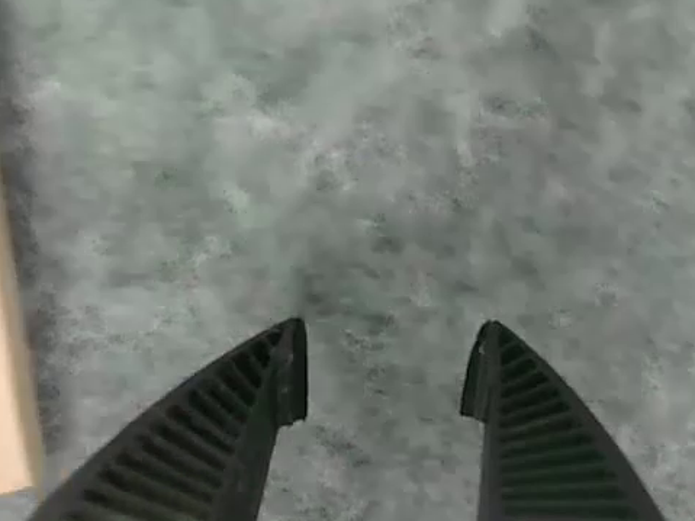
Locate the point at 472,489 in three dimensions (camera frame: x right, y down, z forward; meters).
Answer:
(0.027, 0.050, 0.149)

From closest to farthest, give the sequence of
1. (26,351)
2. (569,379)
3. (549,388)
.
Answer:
(549,388) < (26,351) < (569,379)

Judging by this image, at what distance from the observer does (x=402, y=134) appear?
13.7 cm

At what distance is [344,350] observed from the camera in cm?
14.1

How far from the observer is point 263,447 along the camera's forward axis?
11.0 centimetres

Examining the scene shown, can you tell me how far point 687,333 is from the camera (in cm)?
15.3

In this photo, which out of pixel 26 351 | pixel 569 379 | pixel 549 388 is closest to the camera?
pixel 549 388

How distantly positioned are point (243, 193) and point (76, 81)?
3.9cm

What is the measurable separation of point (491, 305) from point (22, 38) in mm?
110

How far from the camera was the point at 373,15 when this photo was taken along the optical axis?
13.4 cm

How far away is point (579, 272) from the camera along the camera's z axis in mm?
147

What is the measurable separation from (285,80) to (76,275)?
0.058m

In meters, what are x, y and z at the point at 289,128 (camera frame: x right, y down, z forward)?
(-0.012, -0.027, 0.134)

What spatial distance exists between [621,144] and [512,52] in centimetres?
3.2

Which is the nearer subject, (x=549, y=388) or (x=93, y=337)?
(x=549, y=388)

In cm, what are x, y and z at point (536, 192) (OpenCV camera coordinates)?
(4.1, -1.5, 14.3)

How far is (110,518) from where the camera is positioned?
8.0 centimetres

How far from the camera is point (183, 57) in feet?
0.427

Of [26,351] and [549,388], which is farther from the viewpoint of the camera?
[26,351]

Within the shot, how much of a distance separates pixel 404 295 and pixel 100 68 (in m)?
0.077

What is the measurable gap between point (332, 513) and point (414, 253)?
0.058 m

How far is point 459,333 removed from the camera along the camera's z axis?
0.144 metres
